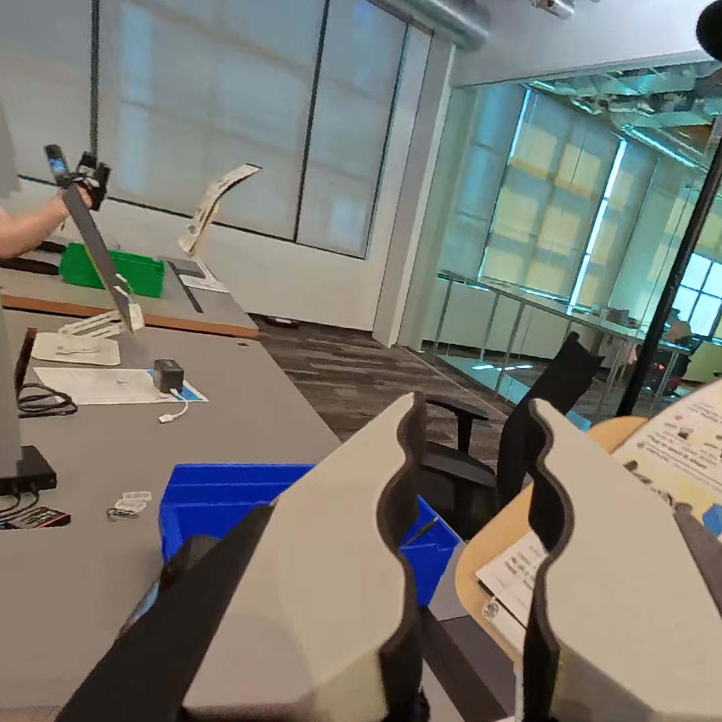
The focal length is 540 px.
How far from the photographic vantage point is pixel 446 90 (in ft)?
16.940

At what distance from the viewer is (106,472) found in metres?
0.947

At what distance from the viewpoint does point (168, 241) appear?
5082 millimetres

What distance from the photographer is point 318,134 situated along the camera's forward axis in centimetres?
532.2

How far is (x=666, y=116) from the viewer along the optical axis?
4.912 metres

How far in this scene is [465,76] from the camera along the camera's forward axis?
5064 millimetres

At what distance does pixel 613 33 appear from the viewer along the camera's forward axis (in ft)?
11.513

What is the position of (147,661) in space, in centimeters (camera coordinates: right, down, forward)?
(-2.6, 3.9, 7.0)

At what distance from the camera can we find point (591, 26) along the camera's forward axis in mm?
3707

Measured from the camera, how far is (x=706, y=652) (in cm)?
5.6

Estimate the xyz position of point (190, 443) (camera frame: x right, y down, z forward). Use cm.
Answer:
(-31.0, 17.5, 111.0)
